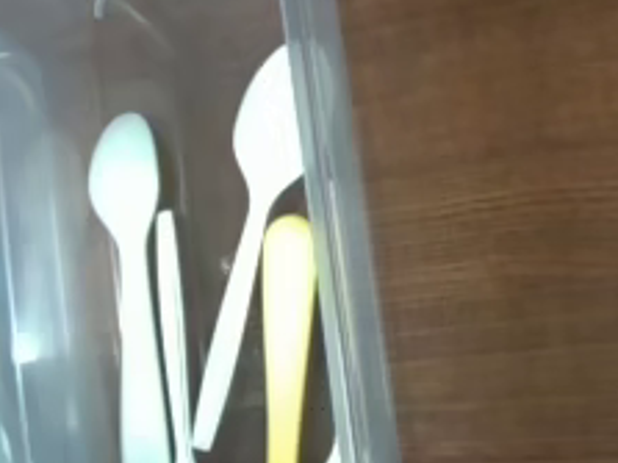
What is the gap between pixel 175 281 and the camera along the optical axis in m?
0.372

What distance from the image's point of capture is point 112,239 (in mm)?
384

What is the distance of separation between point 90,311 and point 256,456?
0.096 metres

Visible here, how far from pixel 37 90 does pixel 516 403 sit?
235 millimetres

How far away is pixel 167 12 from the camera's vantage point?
39.6cm

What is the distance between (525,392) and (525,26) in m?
0.141

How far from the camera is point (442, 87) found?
357 mm

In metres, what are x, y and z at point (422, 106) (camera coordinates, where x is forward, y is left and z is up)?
(0.358, -0.045, 0.049)

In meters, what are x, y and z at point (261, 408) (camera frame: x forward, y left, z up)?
(0.354, 0.018, -0.071)

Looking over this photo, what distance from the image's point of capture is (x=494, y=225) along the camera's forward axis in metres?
0.343

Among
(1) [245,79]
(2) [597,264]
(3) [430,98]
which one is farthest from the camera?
(1) [245,79]

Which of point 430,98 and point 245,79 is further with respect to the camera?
point 245,79

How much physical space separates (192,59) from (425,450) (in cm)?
18.9

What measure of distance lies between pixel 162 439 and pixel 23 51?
16.8 cm

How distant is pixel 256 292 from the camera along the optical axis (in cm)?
36.0

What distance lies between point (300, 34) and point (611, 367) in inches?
6.39

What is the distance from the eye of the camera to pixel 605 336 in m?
0.325

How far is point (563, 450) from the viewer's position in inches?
12.71

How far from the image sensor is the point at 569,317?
329mm

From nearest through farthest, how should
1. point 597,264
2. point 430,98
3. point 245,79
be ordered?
point 597,264
point 430,98
point 245,79

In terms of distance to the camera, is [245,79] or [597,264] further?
[245,79]

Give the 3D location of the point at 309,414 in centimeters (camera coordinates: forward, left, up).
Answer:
(34.6, 0.0, -7.1)

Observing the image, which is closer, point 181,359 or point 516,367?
point 516,367
